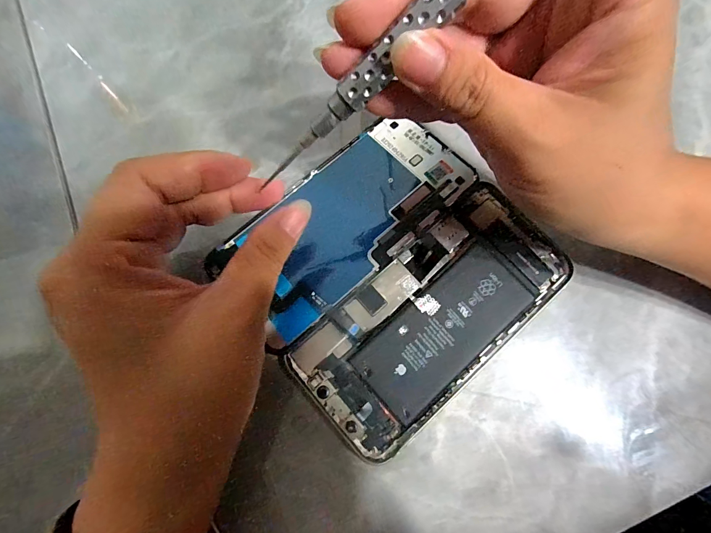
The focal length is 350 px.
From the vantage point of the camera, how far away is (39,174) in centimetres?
20.3

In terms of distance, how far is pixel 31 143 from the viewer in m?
0.21

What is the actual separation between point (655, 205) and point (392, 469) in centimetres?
15.8

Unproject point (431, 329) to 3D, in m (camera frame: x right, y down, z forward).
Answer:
(0.039, 0.033, 0.180)

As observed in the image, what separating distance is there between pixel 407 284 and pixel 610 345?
0.11 meters

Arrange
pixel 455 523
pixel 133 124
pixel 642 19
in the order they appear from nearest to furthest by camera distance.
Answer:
pixel 642 19 → pixel 455 523 → pixel 133 124

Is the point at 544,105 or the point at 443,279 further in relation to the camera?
the point at 443,279

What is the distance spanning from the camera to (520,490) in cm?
17.0

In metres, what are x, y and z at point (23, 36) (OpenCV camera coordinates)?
(-0.214, -0.149, 0.225)

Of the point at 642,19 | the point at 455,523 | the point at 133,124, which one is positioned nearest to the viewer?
the point at 642,19

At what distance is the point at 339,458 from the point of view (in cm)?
17.1

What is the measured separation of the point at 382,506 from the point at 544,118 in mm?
178

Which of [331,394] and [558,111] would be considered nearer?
[558,111]

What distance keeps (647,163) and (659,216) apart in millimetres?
23

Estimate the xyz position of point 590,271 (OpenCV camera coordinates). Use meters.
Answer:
(0.131, 0.003, 0.194)

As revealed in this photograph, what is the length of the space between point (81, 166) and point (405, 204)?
0.19 metres

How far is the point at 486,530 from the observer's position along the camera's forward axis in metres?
0.17

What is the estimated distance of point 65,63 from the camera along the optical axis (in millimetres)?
221

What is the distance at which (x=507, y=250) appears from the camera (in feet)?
0.62

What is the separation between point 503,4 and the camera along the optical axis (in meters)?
0.11

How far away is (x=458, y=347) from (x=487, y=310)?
0.03 m

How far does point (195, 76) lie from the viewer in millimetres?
218

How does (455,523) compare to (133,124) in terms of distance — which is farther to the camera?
(133,124)
